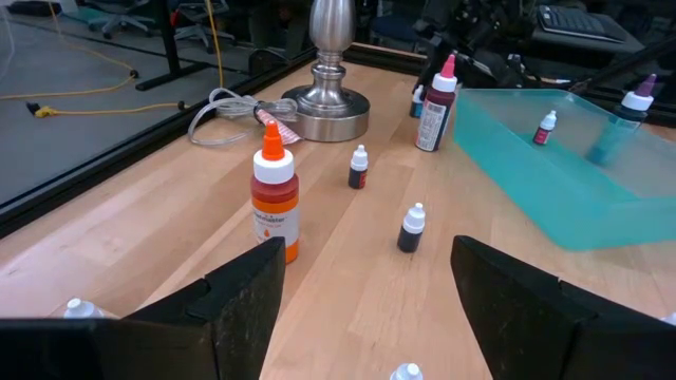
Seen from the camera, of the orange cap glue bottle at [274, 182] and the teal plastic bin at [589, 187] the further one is the teal plastic bin.
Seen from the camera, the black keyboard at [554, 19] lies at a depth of 92.8 cm.
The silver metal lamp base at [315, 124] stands 3.7 cm high.
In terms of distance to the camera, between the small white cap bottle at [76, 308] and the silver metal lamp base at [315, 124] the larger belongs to the silver metal lamp base.
